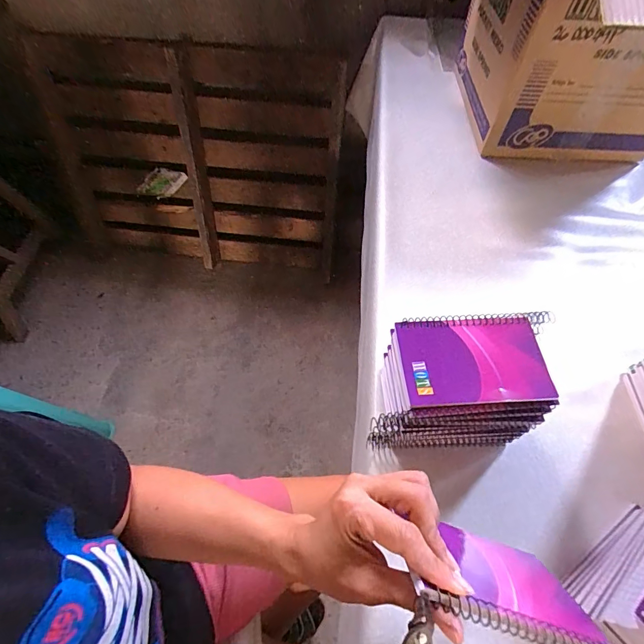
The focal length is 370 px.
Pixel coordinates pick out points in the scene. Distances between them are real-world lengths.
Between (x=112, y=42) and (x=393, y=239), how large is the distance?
1.094 meters

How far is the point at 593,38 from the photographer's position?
492 mm

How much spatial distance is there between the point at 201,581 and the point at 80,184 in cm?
140.9

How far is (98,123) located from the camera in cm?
122.6

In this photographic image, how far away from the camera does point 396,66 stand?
2.607 feet

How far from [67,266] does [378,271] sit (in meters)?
1.338

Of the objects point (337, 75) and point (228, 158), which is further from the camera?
point (228, 158)

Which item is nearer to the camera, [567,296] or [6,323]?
[567,296]

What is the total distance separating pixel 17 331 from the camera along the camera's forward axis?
47.30 inches

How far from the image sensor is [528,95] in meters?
0.552

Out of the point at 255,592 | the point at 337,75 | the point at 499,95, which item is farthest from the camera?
the point at 337,75

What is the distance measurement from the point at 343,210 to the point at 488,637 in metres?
1.189

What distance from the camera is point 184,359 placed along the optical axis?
1285mm

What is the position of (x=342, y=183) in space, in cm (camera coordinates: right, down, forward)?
(6.8, -46.5, 124.3)

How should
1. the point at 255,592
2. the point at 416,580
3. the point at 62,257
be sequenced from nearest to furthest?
the point at 416,580 → the point at 255,592 → the point at 62,257

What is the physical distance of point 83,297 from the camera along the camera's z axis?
1.360 m

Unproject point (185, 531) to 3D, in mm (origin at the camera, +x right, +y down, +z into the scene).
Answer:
(-111, 170, 301)

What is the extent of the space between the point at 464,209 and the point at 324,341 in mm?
811

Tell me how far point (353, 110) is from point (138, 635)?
1.161m

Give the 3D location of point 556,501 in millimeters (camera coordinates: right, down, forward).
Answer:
(237, 181, 374)

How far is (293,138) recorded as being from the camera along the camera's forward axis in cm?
114.9

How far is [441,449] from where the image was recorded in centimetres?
39.3

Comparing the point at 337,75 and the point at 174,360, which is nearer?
the point at 337,75
